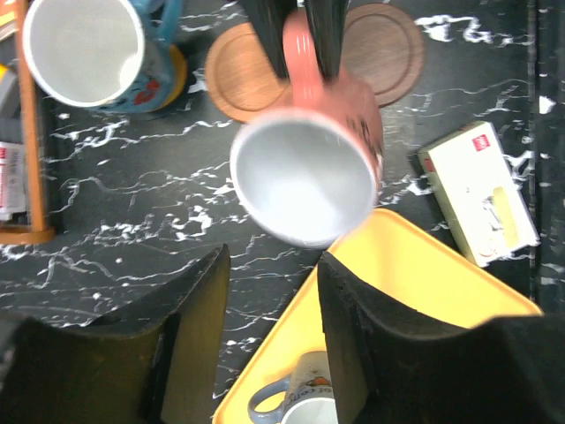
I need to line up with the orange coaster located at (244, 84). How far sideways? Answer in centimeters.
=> Laterally, the orange coaster located at (244, 84) lies away from the gripper tips by 2.9 centimeters to the left.
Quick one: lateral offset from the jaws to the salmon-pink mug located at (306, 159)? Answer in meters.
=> The off-center distance of the salmon-pink mug located at (306, 159) from the gripper centerline is 0.015 meters to the right.
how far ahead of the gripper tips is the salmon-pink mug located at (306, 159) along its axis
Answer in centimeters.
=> Along where the gripper points, the separation between its tips and the salmon-pink mug located at (306, 159) is 3.5 centimeters.
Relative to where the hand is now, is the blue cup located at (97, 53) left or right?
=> The side of the gripper that the blue cup located at (97, 53) is on is the left.
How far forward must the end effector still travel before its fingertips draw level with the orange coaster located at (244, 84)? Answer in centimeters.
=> Moving straight along its axis, the tool tip reaches the level of the orange coaster located at (244, 84) after 21.6 centimeters.
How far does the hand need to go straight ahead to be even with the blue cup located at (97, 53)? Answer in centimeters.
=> Looking down the gripper's axis, the fingertips are behind the blue cup located at (97, 53) by 20.4 centimeters.
